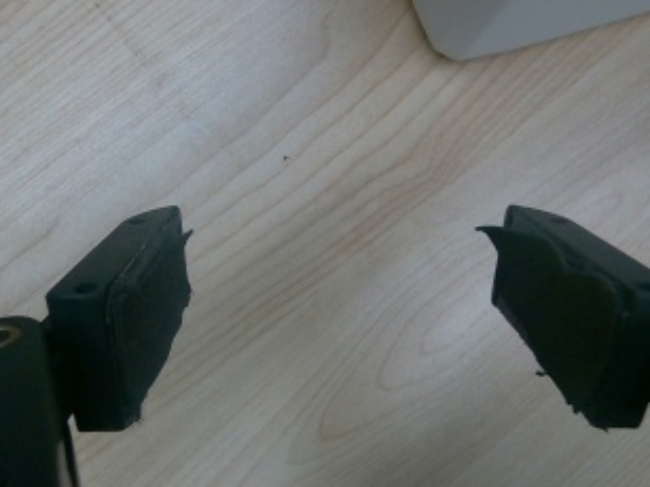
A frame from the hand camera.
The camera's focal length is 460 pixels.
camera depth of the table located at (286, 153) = 7.4 in
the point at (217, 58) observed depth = 7.4 in
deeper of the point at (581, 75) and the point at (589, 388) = The point at (581, 75)
